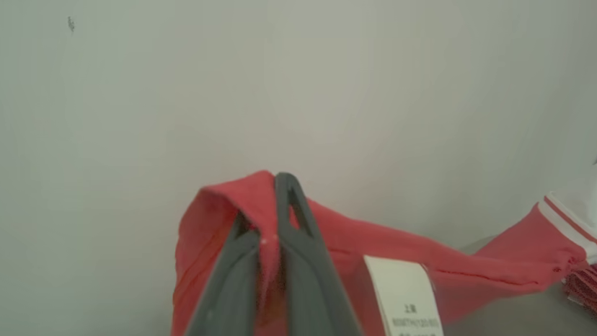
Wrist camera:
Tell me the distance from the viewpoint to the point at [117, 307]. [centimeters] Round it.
around 36cm
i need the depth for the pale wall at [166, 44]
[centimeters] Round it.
around 29cm
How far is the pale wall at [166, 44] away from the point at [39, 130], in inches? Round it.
around 5in
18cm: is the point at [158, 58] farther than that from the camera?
yes
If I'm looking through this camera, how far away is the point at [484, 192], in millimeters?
around 728mm
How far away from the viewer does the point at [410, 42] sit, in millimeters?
around 462mm
